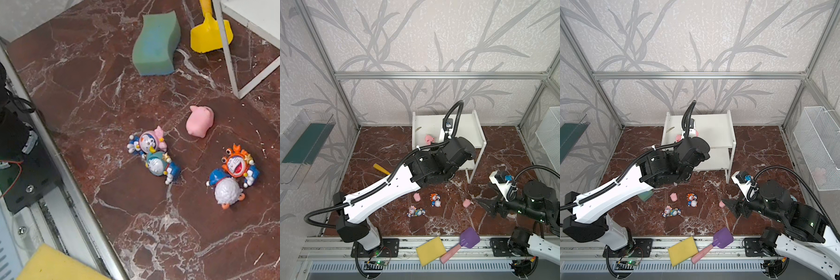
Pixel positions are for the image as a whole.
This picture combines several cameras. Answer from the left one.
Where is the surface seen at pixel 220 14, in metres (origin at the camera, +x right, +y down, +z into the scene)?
(0.088, -0.131, 0.360)

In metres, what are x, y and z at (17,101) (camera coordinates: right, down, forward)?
(-0.182, -0.060, 0.622)

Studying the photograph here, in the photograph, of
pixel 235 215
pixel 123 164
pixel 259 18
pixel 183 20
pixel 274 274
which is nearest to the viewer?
pixel 259 18

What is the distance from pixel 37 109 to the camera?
620mm

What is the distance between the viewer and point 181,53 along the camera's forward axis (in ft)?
1.869

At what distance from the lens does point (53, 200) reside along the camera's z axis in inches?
20.10

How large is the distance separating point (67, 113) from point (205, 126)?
0.780 feet

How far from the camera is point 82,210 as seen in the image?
48.6 cm

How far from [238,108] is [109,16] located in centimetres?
34.8

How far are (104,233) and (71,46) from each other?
0.362 meters

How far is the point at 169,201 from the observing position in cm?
44.0

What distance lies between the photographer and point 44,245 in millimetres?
449

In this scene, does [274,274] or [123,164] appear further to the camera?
[123,164]

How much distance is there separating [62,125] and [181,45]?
0.733 feet

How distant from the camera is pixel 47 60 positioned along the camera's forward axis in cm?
68.4

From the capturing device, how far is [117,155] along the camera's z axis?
1.673ft

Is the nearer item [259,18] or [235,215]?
[259,18]

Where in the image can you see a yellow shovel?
(207, 22)
